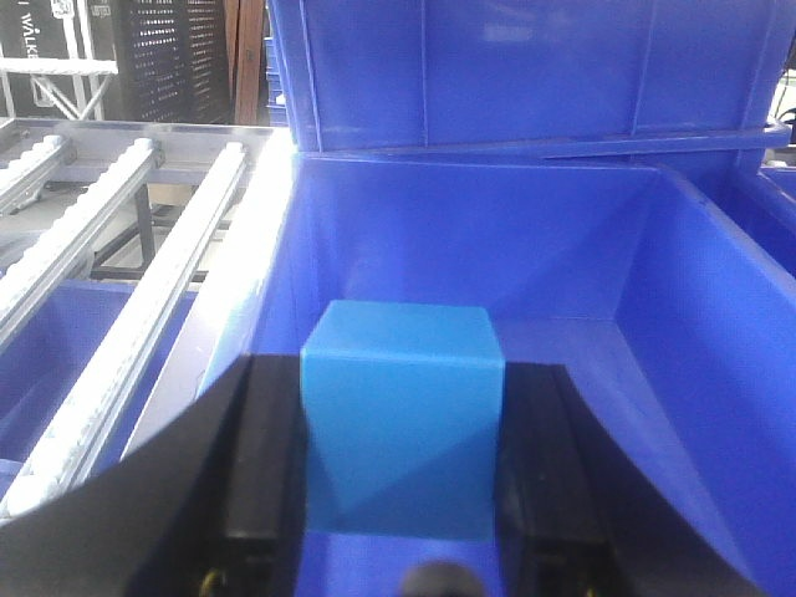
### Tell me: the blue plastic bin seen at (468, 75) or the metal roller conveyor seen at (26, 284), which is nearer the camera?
blue plastic bin

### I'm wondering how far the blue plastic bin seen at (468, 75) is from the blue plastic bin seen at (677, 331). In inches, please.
11.0

